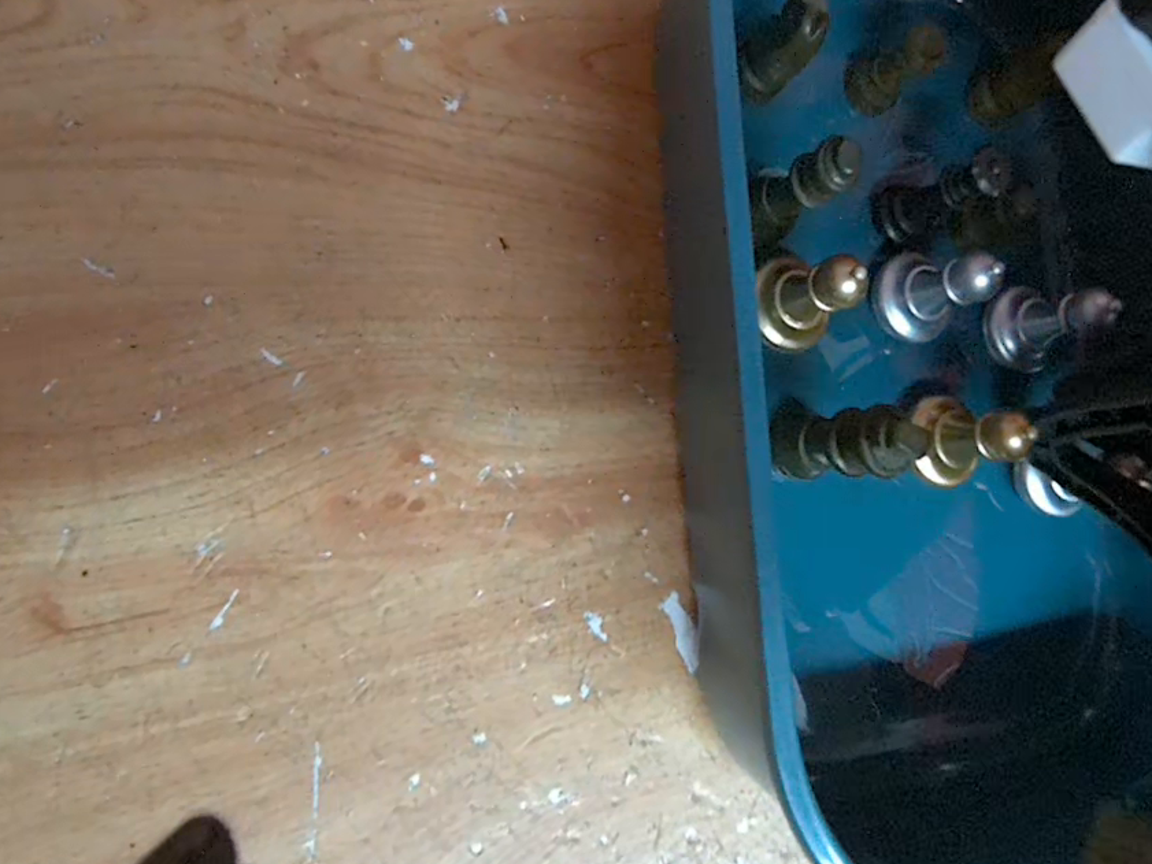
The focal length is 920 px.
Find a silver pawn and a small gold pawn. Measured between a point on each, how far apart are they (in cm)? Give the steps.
Silver pawn: pixel (1028, 321), depth: about 27.7 cm
Small gold pawn: pixel (873, 81), depth: about 27.2 cm
Offset across the image: about 8.1 cm
Depth offset = 27.7 - 27.2 = 0.5 cm
Total distance = sqrt(offset across the image^2 + depth offset^2) = sqrt(8.1^2 + 0.5^2) = 8.1 cm
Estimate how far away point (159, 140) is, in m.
0.210
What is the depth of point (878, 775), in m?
0.246
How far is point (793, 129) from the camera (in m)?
0.271
